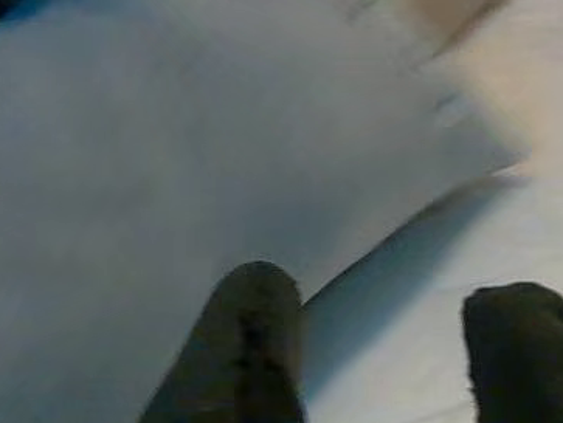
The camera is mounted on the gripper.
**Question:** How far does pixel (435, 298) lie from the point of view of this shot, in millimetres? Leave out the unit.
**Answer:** 344

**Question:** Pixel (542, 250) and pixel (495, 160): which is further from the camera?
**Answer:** pixel (495, 160)

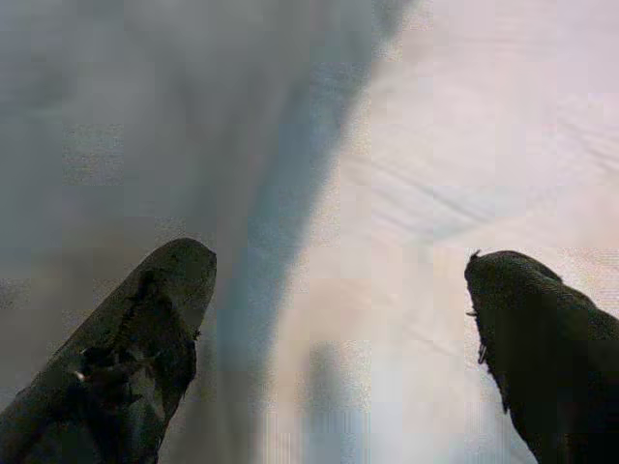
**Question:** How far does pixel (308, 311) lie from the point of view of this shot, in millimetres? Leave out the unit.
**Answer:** 209

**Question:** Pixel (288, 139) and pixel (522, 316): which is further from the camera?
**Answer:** pixel (288, 139)

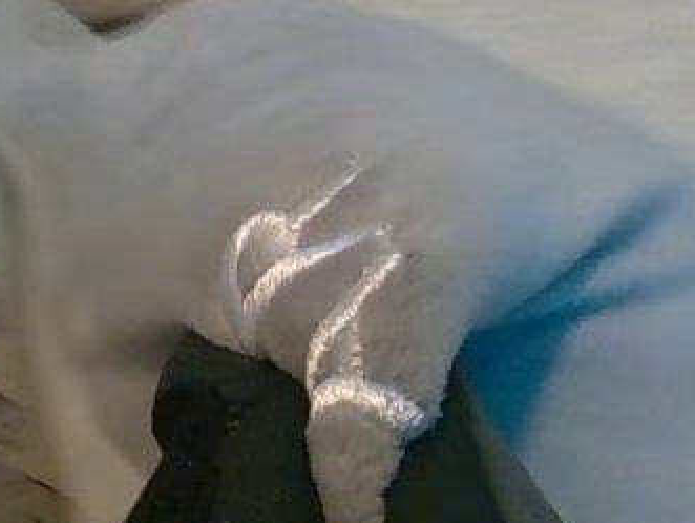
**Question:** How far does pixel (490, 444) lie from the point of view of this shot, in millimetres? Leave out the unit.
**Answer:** 69

